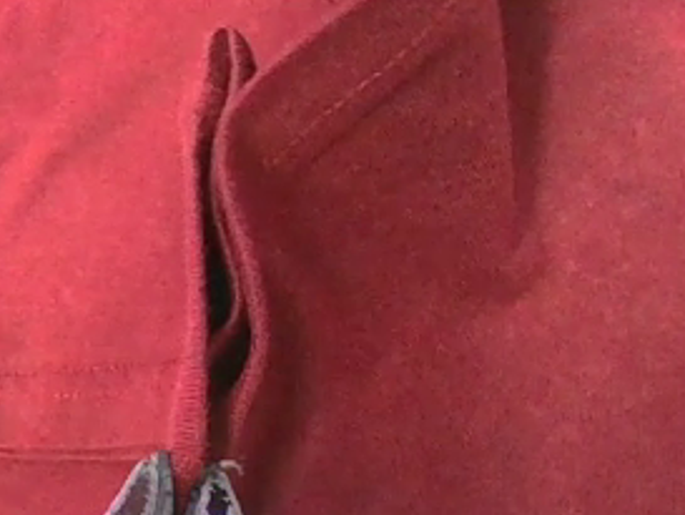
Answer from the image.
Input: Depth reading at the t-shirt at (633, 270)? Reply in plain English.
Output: Around 204 millimeters.
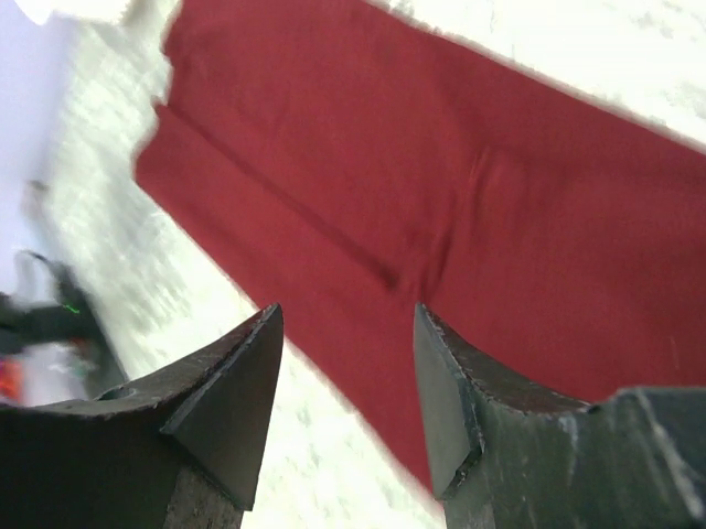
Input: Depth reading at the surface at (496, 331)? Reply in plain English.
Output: Around 239 millimeters.
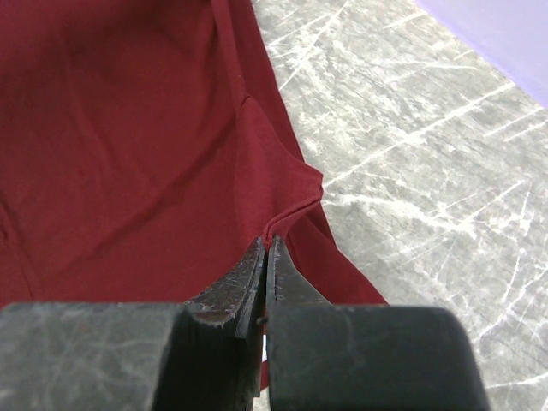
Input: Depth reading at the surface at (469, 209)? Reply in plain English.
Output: Around 388 millimeters.
